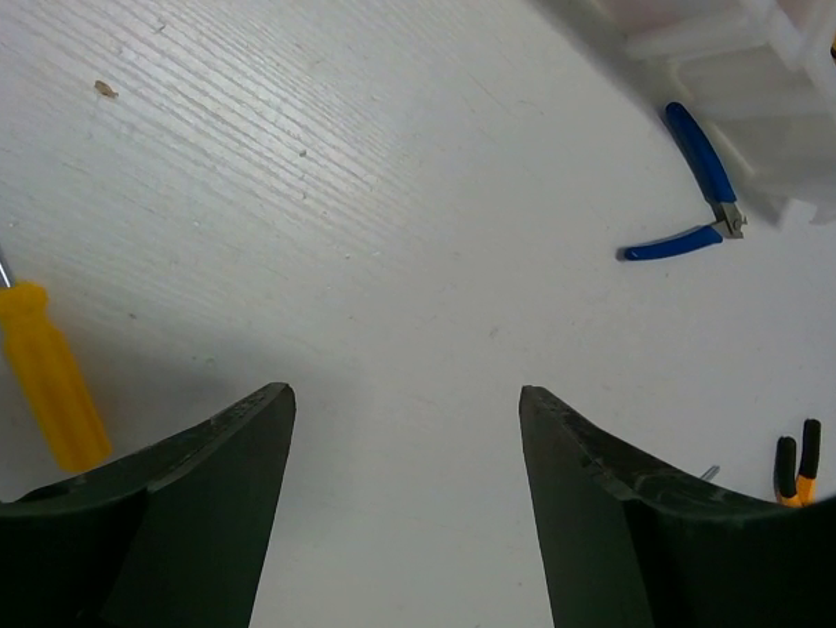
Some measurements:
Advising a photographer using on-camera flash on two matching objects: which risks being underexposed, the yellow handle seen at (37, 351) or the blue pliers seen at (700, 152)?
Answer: the blue pliers
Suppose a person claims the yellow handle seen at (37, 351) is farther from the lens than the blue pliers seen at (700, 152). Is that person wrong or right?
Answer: wrong
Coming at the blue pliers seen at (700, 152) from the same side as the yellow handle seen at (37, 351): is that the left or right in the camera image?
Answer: left
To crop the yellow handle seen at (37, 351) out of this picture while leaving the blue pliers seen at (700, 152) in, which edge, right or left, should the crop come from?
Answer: left
